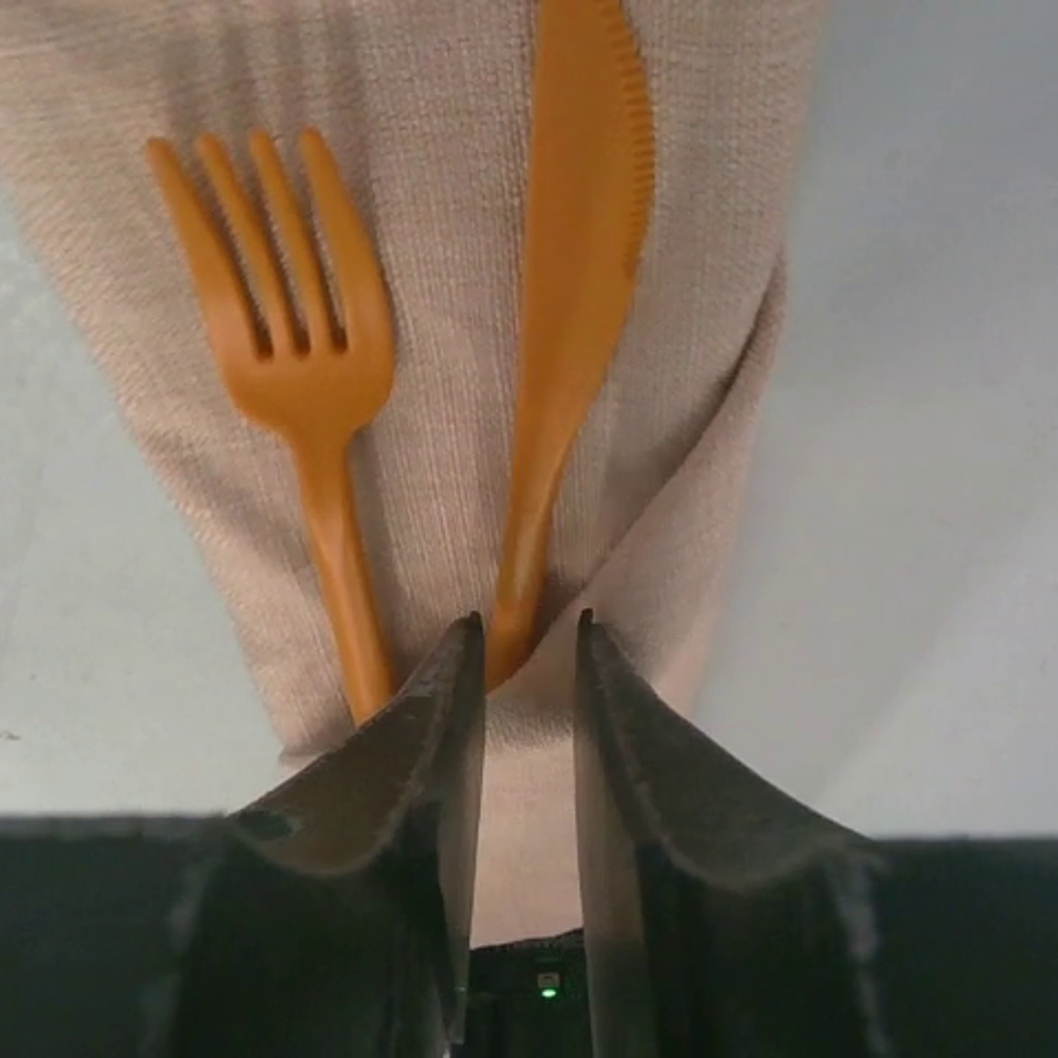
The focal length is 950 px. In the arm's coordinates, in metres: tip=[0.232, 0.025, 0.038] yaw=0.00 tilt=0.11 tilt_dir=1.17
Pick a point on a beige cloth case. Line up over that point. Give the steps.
Beige cloth case: at (73, 78)
Where the gripper would land: (527, 611)
Error right in the picture ≈ -0.045 m
Error up in the picture ≈ 0.083 m
Picture right, in the arm's axes = (cos(yaw), sin(yaw)) = (cos(0.00), sin(0.00)) = (1.000, 0.000)
Picture up, in the arm's axes = (-sin(yaw), cos(yaw)) = (0.000, 1.000)
Move = error right × picture right + error up × picture up = -0.045 × (1.000, 0.000) + 0.083 × (0.000, 1.000) = (-0.045, 0.083) m
New position = tip + move = (0.232, 0.025) + (-0.045, 0.083) = (0.187, 0.108) m
Length of the move = √((-0.045)² + 0.083²) = 0.094 m
Lined up already (within 0.02 m)? 0.094 ≥ 0.02, so no
